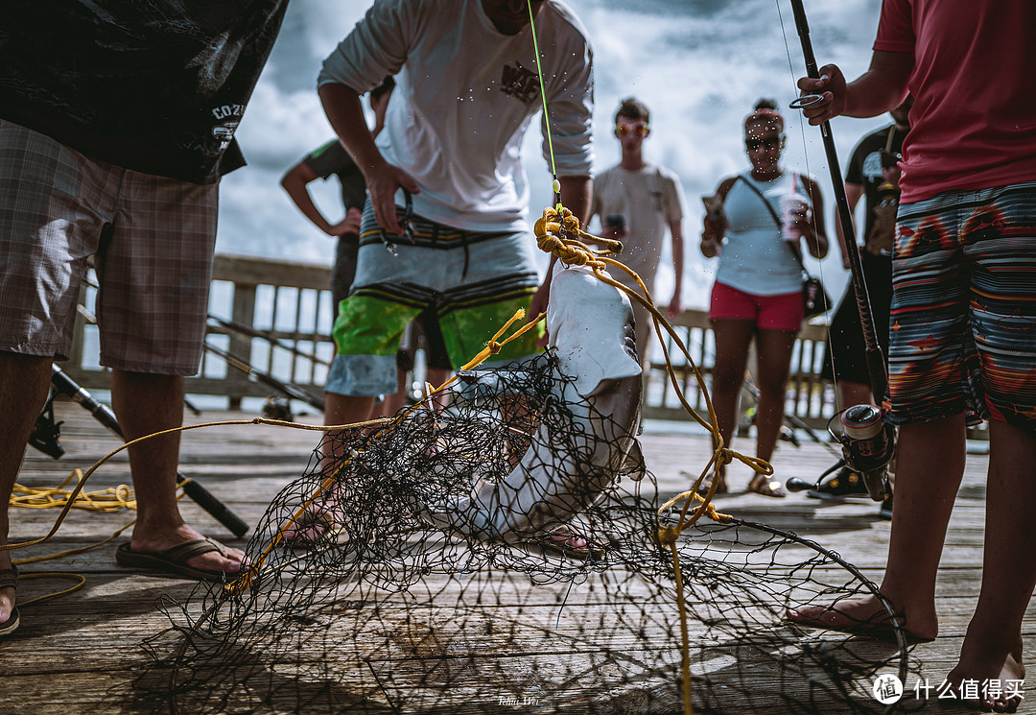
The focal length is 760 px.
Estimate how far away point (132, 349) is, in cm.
145.4
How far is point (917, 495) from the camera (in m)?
1.287
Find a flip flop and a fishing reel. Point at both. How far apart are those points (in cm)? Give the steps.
Flip flop: at (176, 560), depth ≈ 144.3 cm
Fishing reel: at (859, 451), depth ≈ 149.5 cm
Difference across the image ≈ 133.9 cm
Depth difference = 149.5 - 144.3 = 5.2 cm
Total distance = sqrt(difference across the image^2 + depth difference^2) = sqrt(133.9^2 + 5.2^2) = 134.0 cm
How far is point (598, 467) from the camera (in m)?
0.949
